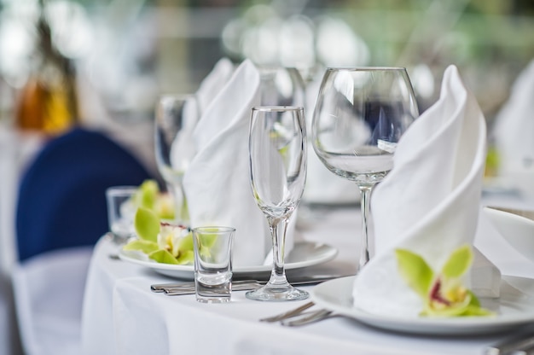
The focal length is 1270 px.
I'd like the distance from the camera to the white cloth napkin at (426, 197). About 4.1 ft.
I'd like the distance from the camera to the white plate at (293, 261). About 4.9 ft.
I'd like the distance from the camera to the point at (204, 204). About 4.9 ft.
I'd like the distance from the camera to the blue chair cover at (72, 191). About 8.6 ft.
